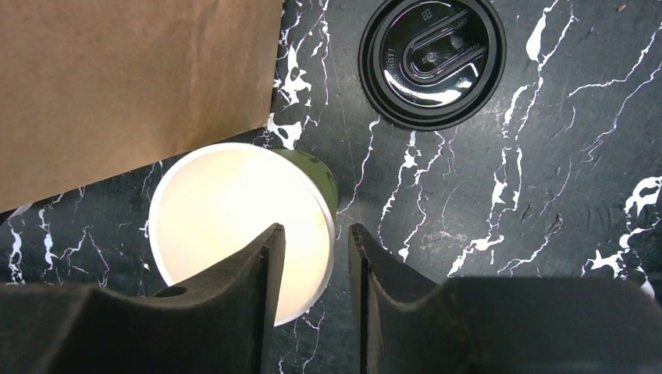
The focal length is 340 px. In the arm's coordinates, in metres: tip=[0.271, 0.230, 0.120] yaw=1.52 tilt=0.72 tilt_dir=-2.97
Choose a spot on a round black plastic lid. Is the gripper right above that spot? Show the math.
Round black plastic lid: at (432, 61)
Spot straight below the gripper: (345, 189)
Gap right in the picture ~ 0.055 m
Gap up in the picture ~ 0.084 m
Picture right, in the arm's axes = (cos(yaw), sin(yaw)) = (cos(1.52), sin(1.52)) = (0.051, 0.999)
Picture up, in the arm's axes = (-sin(yaw), cos(yaw)) = (-0.999, 0.051)
Move = gap right * picture right + gap up * picture up = 0.055 * (0.051, 0.999) + 0.084 * (-0.999, 0.051) = (-0.081, 0.059) m
Goal = tip + move = (0.271, 0.230) + (-0.081, 0.059) = (0.190, 0.289) m
Distance to move = sqrt((-0.081)**2 + 0.059**2) = 0.100 m
Lined up (within 0.02 m)? 0.100 >= 0.02, so no
